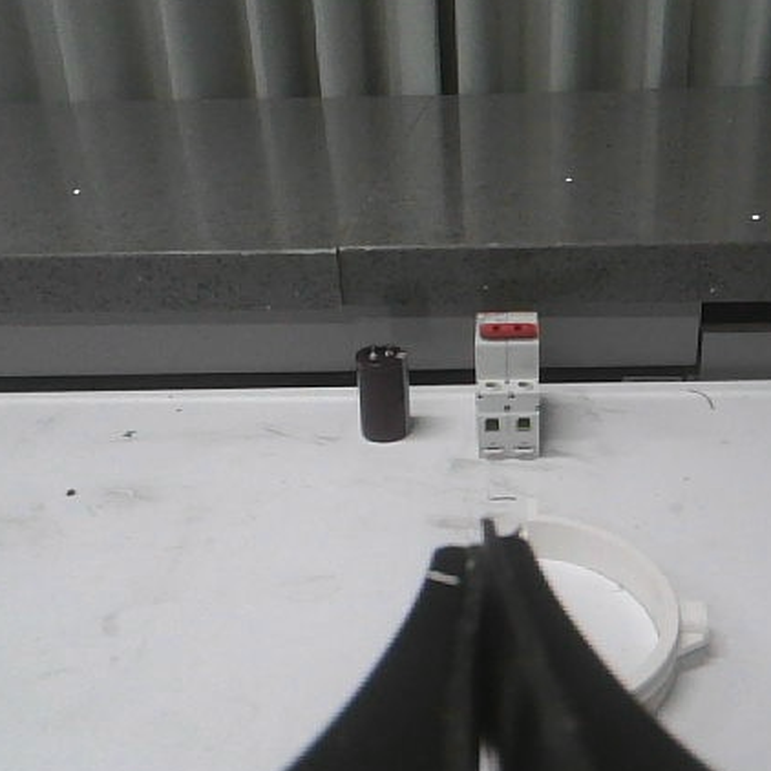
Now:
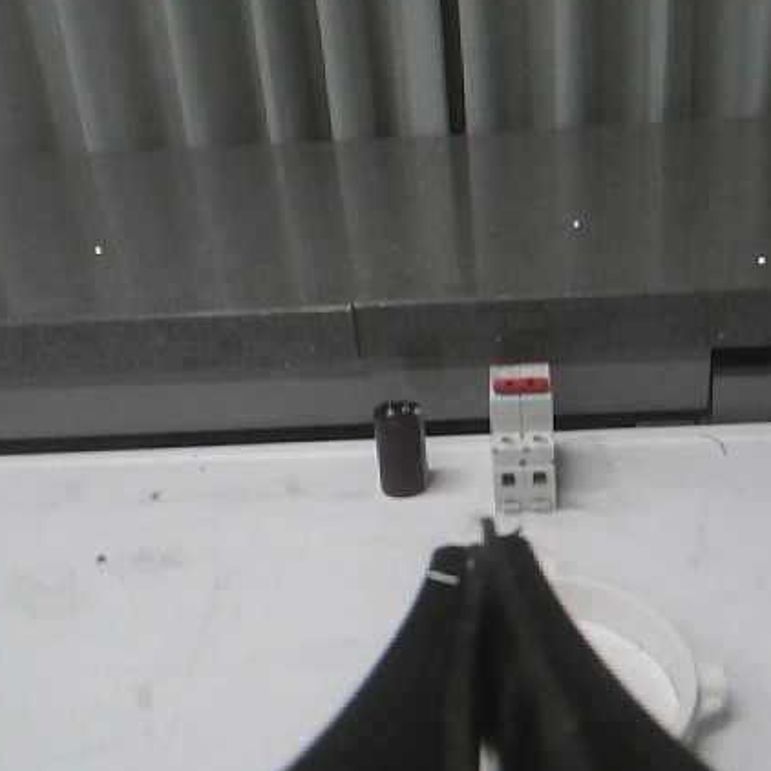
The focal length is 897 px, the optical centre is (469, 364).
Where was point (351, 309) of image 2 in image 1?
[336, 252]
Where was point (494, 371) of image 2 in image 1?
[480, 318]
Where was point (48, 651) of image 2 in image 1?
[13, 579]
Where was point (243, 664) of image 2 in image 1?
[215, 596]
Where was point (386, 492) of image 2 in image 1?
[367, 436]
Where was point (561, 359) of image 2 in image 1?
[549, 311]
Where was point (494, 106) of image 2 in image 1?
[487, 71]
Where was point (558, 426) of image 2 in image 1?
[544, 377]
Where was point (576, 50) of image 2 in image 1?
[572, 15]
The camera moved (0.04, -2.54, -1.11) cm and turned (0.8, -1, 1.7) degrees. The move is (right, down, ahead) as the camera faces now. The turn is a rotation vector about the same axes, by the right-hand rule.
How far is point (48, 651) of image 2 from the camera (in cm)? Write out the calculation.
Same point in image 1: (13, 579)
Lens distortion: small
With the camera's turn undone = (13, 579) rotated by (-0.8, 1, -1.7) degrees = (38, 604)
Parallax in y = 604 - 651 = -47 px
Pixels from centre = 604 - 364 = 240 px
Depth = (focal length * move down - pixels from centre * move ahead) / parallax = (897 * (-2.54) - 240 * (-1.11)) / (-47) = (-2278.38 - (-266.4)) / (-47) = -2011.98 / (-47) = 42.8 cm
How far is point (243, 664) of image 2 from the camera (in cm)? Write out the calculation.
Same point in image 1: (215, 596)
Lens distortion: small
With the camera's turn undone = (215, 596) rotated by (-0.8, 1, -1.7) degrees = (238, 615)
Parallax in y = 615 - 664 = -49 px
Pixels from centre = 615 - 364 = 251 px
Depth = (focal length * move down - pixels from centre * move ahead) / parallax = (897 * (-2.54) - 251 * (-1.11)) / (-49) = (-2278.38 - (-278.61)) / (-49) = -1999.77 / (-49) = 40.8 cm
